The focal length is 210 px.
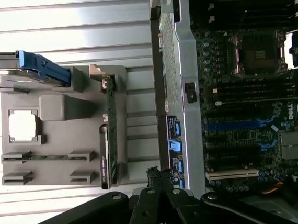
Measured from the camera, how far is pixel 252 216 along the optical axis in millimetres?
85

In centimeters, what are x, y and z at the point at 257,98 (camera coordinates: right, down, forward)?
(18.3, -2.2, 34.7)

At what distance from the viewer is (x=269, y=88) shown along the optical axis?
0.35 metres

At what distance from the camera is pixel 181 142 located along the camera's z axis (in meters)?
0.22

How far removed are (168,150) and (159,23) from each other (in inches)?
8.25

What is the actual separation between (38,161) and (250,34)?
1.393ft

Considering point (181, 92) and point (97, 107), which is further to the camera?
point (97, 107)

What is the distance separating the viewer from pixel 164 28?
0.28 m

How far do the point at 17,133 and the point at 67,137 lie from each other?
8.0 centimetres

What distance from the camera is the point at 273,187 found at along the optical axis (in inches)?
12.44

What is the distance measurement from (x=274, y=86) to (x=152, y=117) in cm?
21.4

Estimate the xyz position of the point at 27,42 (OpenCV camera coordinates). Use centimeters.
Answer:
(-21.6, -12.3, 36.3)

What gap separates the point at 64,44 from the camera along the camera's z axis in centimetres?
36.3

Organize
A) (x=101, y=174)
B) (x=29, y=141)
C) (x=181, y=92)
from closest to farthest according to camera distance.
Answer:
(x=181, y=92)
(x=101, y=174)
(x=29, y=141)

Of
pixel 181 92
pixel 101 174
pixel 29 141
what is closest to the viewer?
pixel 181 92

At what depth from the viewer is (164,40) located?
29.3cm

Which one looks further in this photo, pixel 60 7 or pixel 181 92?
pixel 60 7

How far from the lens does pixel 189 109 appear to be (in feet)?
0.65

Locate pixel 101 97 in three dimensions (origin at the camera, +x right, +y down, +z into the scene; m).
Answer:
(-0.083, -0.025, 0.359)

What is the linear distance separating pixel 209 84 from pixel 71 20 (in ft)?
0.87

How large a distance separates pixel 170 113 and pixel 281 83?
0.679 ft

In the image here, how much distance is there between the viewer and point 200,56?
345mm
